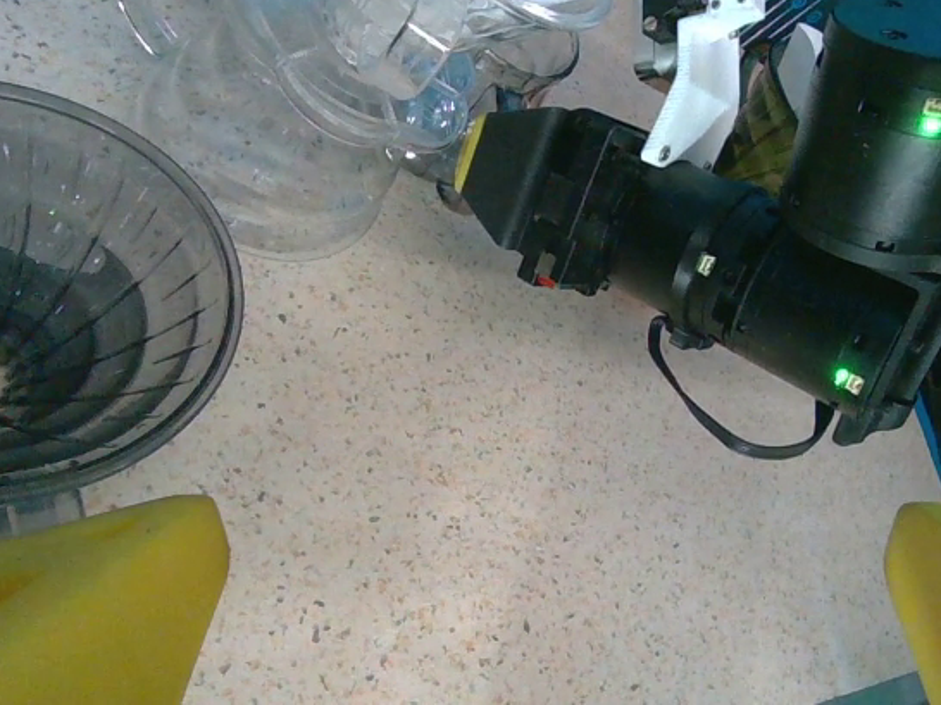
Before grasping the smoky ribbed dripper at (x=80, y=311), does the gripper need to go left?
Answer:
yep
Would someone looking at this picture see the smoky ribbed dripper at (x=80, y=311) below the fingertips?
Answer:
nope
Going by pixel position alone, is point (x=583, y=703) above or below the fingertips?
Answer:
below
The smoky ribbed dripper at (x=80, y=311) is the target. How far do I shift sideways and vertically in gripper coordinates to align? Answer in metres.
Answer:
0.144 metres left, 0.024 metres down
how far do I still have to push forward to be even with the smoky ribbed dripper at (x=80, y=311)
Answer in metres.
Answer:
0.107 metres
